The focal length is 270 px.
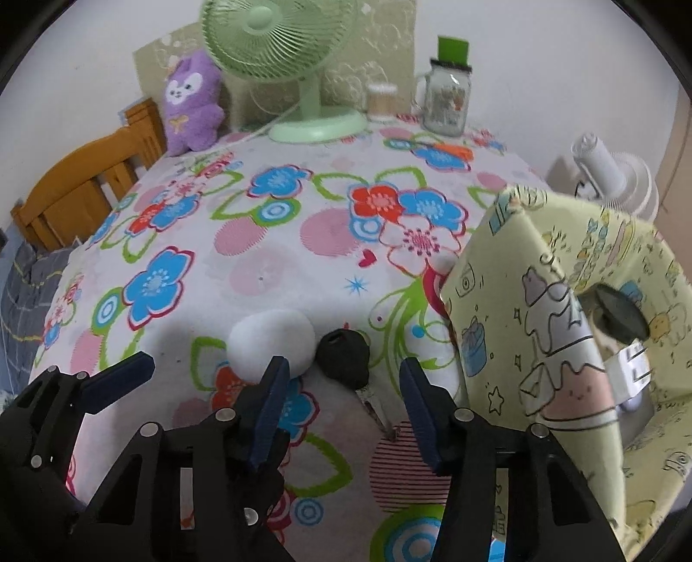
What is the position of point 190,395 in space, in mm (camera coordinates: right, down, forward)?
(-99, 64, 143)

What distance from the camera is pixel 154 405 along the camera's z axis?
0.14m

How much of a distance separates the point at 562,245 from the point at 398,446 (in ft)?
0.48

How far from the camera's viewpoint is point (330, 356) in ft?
0.50

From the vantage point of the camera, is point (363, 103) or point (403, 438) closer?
point (403, 438)

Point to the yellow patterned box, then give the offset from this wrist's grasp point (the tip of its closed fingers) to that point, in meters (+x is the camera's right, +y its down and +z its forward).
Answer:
(540, 302), offset (0.065, -0.034, -0.058)

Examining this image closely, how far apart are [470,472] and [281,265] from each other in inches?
7.35

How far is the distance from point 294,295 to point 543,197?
6.52 inches

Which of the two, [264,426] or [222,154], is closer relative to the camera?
[264,426]

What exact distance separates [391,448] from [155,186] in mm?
474

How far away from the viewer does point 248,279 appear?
0.648 ft

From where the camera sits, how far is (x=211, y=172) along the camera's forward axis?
325 millimetres

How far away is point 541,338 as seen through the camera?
7.0 cm

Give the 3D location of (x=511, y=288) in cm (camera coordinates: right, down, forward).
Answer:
(6.6, -0.3, 9.0)

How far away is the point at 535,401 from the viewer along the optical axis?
6.9cm

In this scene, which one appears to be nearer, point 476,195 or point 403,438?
point 403,438

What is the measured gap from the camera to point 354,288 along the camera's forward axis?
189mm

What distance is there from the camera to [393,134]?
0.37m

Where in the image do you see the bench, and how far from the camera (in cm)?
(268,276), 19.8 cm
